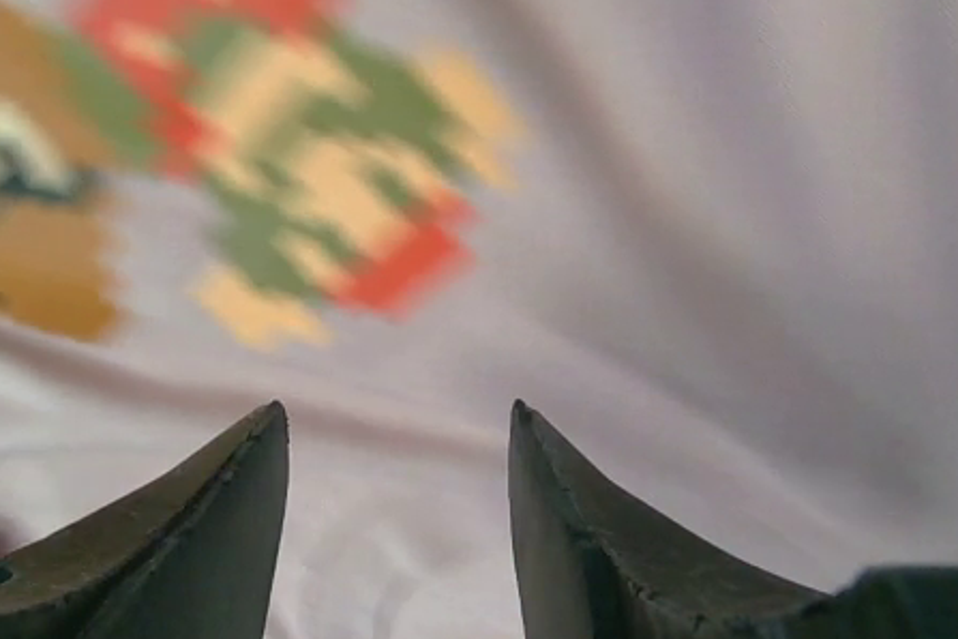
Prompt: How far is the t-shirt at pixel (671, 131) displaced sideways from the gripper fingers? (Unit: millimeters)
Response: 52 millimeters right, roughly.

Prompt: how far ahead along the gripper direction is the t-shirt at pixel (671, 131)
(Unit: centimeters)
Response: About 5 centimeters along the axis.

